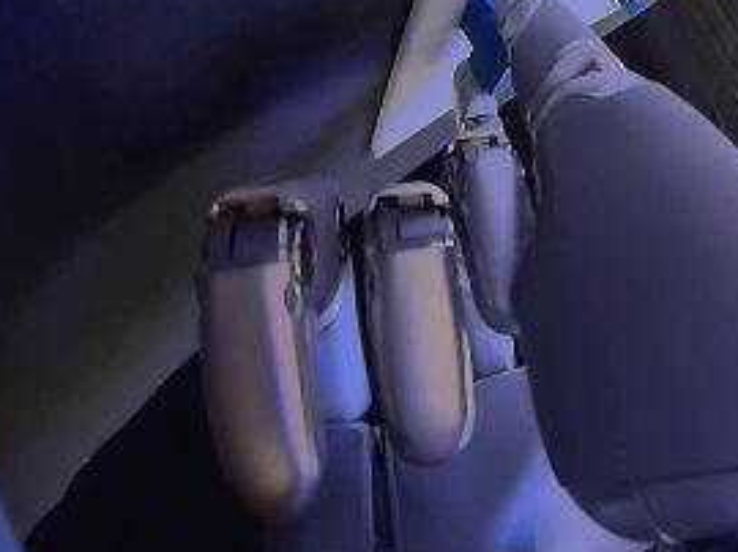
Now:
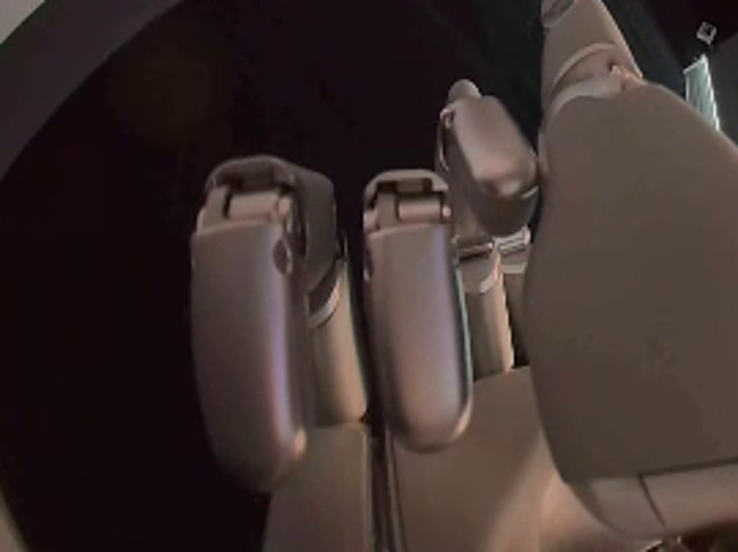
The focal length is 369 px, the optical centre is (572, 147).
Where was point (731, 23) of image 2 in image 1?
out of view
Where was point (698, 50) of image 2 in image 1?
out of view
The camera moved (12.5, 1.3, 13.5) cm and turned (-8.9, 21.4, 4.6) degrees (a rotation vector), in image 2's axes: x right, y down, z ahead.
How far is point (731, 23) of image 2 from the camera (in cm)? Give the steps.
In image 1: out of view, so can't triangulate
Depth by eye ≈ 299.0 cm
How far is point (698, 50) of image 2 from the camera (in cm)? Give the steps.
In image 1: out of view, so can't triangulate
Depth by eye ≈ 312.4 cm
